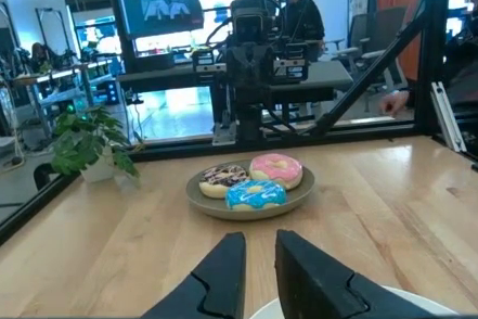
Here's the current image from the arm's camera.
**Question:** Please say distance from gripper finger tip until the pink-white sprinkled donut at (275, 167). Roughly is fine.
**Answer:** 0.41 meters

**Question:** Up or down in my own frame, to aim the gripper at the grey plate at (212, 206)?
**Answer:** down

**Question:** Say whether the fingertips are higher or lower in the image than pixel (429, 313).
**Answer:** higher

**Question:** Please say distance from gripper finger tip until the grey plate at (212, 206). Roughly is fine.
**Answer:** 0.38 meters

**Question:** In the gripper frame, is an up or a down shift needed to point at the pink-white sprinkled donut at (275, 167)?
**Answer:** down

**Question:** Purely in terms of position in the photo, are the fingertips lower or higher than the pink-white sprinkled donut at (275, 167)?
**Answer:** lower

